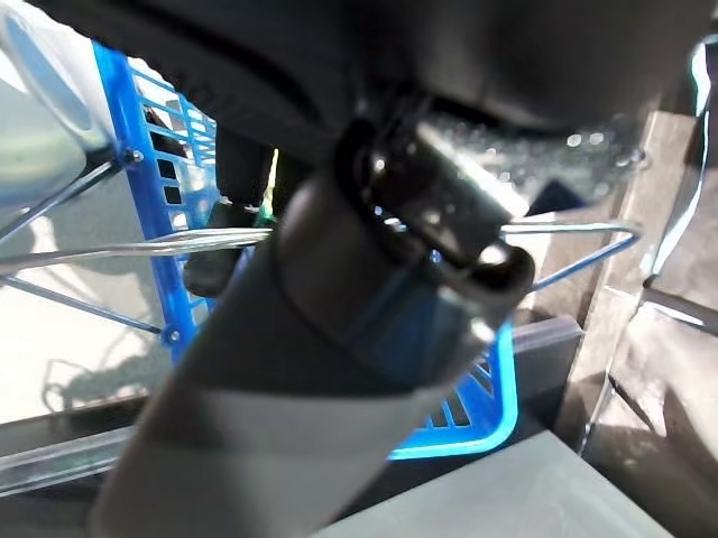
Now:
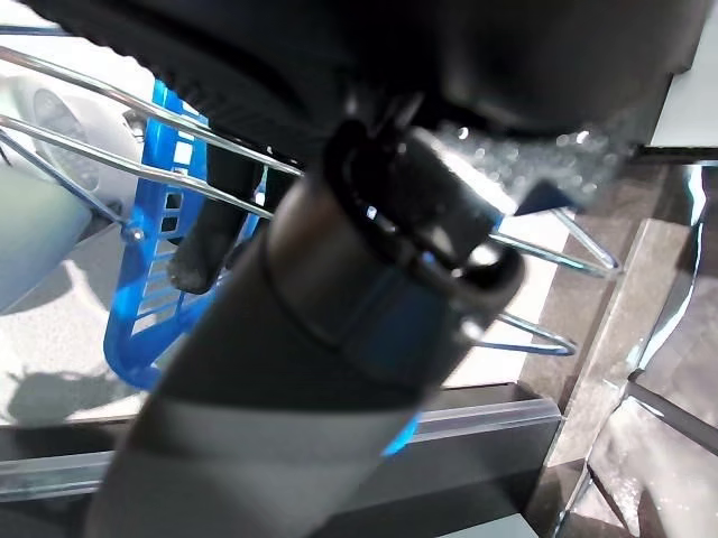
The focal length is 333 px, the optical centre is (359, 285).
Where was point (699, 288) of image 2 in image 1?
[708, 182]
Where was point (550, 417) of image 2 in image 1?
[569, 334]
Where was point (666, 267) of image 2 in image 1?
[675, 163]
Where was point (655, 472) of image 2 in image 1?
[677, 371]
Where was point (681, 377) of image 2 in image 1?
[696, 273]
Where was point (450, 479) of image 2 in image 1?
hidden
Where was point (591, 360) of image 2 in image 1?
[607, 270]
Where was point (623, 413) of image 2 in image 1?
[640, 319]
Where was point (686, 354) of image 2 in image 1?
[699, 251]
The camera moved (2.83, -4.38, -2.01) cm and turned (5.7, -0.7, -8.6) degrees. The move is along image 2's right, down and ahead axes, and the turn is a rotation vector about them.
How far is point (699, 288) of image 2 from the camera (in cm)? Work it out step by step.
Same point in image 1: (708, 182)
Lens distortion: too large to triangulate
Depth by eye ≈ 72.4 cm
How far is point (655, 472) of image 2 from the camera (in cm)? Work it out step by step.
Same point in image 1: (677, 371)
Lens distortion: too large to triangulate
Depth by eye ≈ 73.2 cm
